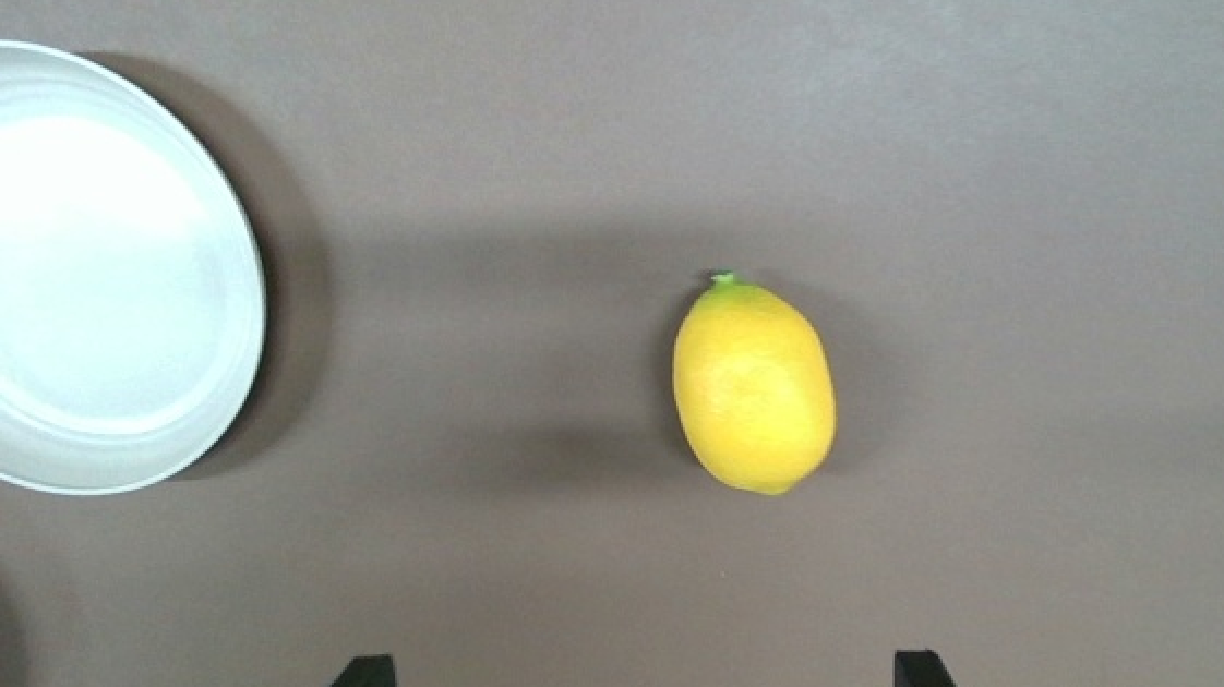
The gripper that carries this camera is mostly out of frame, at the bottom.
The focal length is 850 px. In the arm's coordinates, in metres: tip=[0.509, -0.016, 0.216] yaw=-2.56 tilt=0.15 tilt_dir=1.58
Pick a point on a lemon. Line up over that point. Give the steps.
Lemon: at (753, 387)
Going straight down, the gripper lands at: (706, 407)
Gap right in the image ≈ 0.018 m
Gap up in the image ≈ 0.010 m
Image right, in the arm's axes = (cos(yaw), sin(yaw)) = (cos(-2.56), sin(-2.56)) = (-0.836, -0.549)
Image up, in the arm's axes = (-sin(yaw), cos(yaw)) = (0.549, -0.836)
Move = gap right × image right + gap up × image up = 0.018 × (-0.836, -0.549) + 0.010 × (0.549, -0.836) = (-0.010, -0.018) m
New position = tip + move = (0.509, -0.016) + (-0.010, -0.018) = (0.499, -0.034) m
Length of the move = √((-0.010)² + (-0.018)²) = 0.021 m
Lined up to begin with (within 0.02 m)? 0.021 ≥ 0.02, so no
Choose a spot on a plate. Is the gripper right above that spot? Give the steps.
Plate: at (134, 293)
Going straight down, the gripper lands at: (706, 407)
Gap right in the image ≈ -0.261 m
Gap up in the image ≈ 0.035 m
Image right, in the arm's axes = (cos(yaw), sin(yaw)) = (cos(-2.56), sin(-2.56)) = (-0.836, -0.549)
Image up, in the arm's axes = (-sin(yaw), cos(yaw)) = (0.549, -0.836)
Move = gap right × image right + gap up × image up = -0.261 × (-0.836, -0.549) + 0.035 × (0.549, -0.836) = (0.237, 0.114) m
New position = tip + move = (0.509, -0.016) + (0.237, 0.114) = (0.746, 0.098) m
Length of the move = √(0.237² + 0.114²) = 0.263 m
Lined up (within 0.02 m)? 0.263 ≥ 0.02, so no
